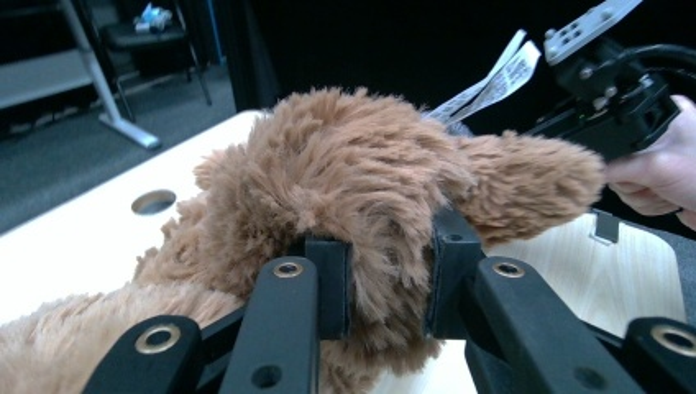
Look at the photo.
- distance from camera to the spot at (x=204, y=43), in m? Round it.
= 2.47
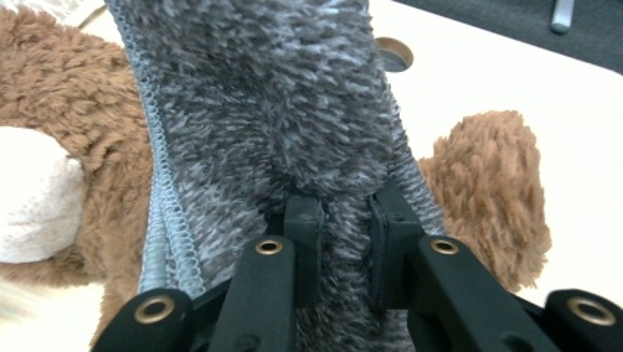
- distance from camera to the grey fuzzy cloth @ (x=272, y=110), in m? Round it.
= 0.09
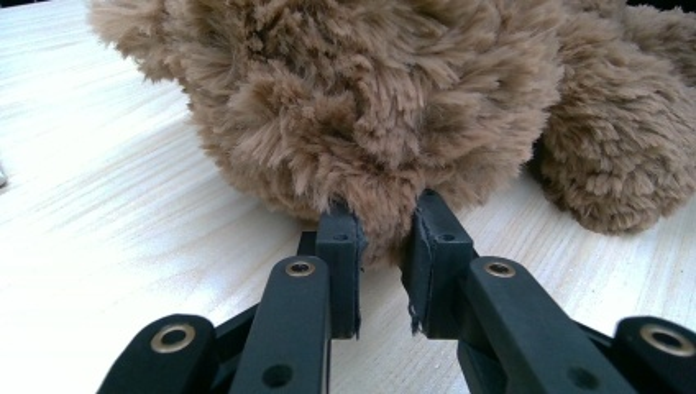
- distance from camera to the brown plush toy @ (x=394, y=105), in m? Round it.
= 0.08
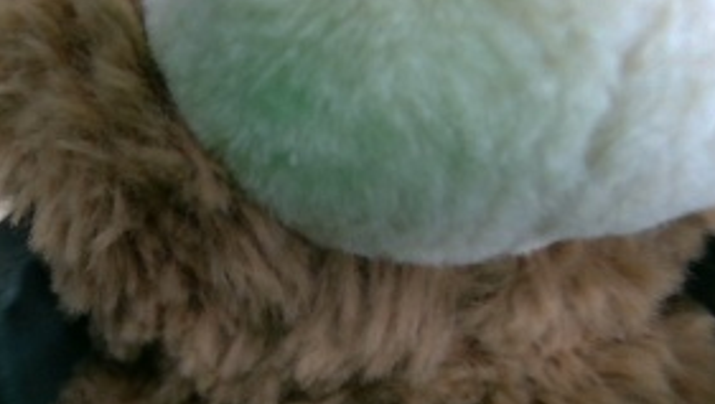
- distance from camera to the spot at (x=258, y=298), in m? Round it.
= 0.06
